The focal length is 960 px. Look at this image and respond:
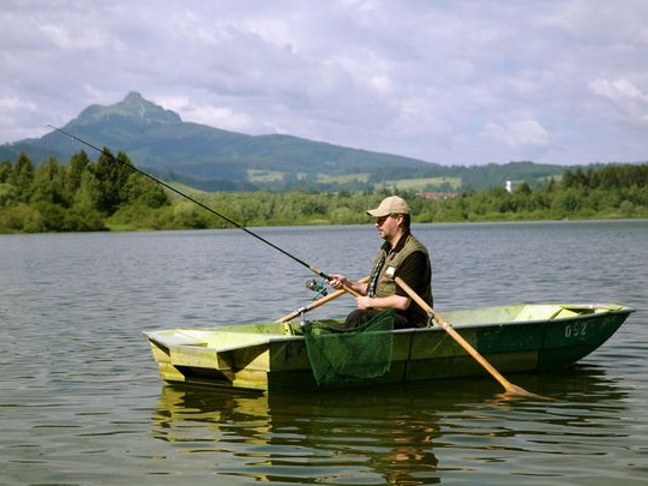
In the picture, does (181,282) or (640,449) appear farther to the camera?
(181,282)

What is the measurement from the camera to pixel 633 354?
1432cm

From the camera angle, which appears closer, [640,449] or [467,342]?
[640,449]

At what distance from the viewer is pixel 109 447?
29.5 ft

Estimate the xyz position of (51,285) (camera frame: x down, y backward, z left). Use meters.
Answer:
(1.41, -32.23, 9.18)

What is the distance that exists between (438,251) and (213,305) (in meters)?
35.2

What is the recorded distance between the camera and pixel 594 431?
9416mm

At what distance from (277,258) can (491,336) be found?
129 ft

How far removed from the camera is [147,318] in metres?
20.8

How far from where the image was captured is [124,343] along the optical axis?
1669 centimetres

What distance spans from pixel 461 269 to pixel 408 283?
26.5 meters

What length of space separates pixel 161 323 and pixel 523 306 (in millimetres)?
8364

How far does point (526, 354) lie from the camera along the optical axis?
12.7m

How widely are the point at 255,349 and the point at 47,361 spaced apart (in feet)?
17.2

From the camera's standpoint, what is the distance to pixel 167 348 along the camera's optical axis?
11.6 meters

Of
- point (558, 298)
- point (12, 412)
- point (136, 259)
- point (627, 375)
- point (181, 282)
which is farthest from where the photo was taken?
point (136, 259)

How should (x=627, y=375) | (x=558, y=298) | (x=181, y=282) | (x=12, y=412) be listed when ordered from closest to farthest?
(x=12, y=412)
(x=627, y=375)
(x=558, y=298)
(x=181, y=282)

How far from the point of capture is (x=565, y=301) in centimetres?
2300

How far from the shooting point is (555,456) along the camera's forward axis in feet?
27.4

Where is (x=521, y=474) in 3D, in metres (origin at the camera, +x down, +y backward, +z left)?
(1.89, -7.82, -1.61)

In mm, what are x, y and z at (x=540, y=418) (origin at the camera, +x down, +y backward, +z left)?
(1851, -10098, -2289)

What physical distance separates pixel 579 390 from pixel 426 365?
6.22 feet

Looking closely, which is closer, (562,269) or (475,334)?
(475,334)
